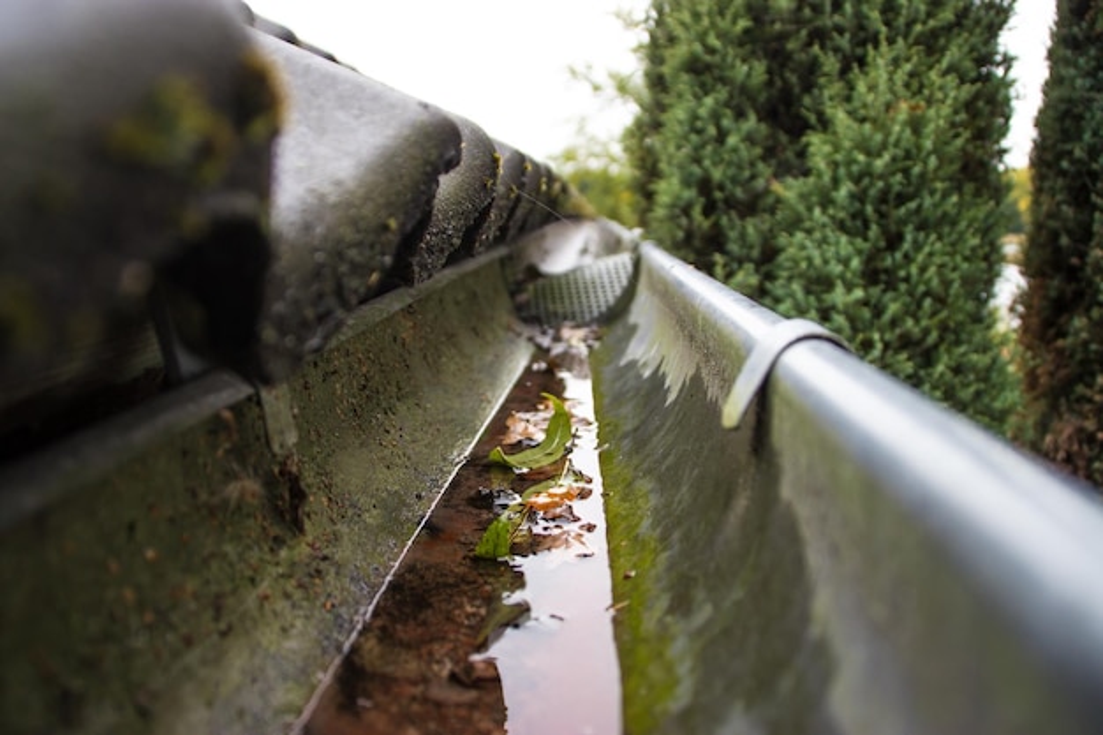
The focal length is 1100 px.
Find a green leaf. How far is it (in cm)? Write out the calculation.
Pixel: (545, 446)
Edges: (508, 466), (570, 416)
Apparent size = sqrt((570 - 508)^2 + (466 - 416)^2) = 80 px
True size: about 4.2 cm
Depth = focal length * true size / apparent size = 1100 * 4.2 / 80 = 57.8 cm
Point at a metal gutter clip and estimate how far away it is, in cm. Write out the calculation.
Pixel: (767, 362)
Edges: (721, 423), (811, 321)
Apparent size = sqrt((811 - 721)^2 + (423 - 321)^2) = 136 px
True size: about 4.3 cm
Depth = focal length * true size / apparent size = 1100 * 4.3 / 136 = 34.8 cm
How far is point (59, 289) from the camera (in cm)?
24.5
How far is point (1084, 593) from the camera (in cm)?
22.1
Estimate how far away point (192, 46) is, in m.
0.268
